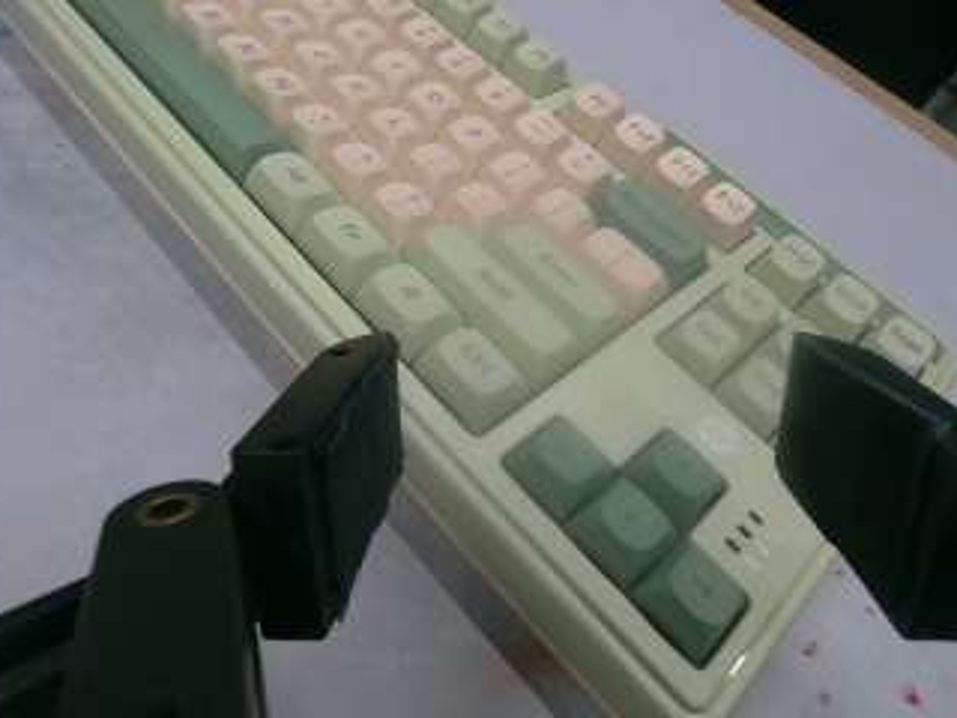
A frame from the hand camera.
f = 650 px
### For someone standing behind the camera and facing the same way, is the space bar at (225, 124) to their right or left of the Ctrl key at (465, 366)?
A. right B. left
B.

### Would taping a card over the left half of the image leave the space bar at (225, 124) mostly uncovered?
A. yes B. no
B.

